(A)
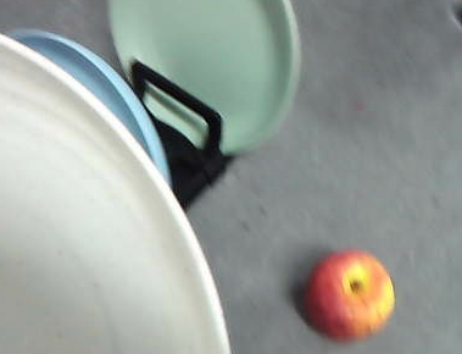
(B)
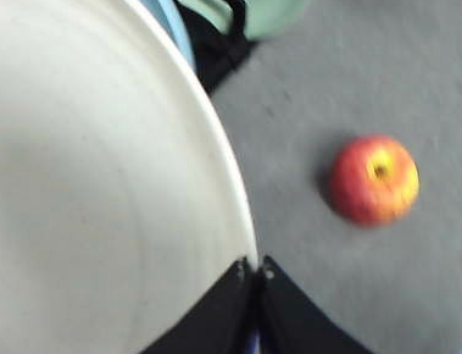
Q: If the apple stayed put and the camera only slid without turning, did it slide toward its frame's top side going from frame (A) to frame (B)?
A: no
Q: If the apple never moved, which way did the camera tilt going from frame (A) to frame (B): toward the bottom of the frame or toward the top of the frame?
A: toward the bottom of the frame
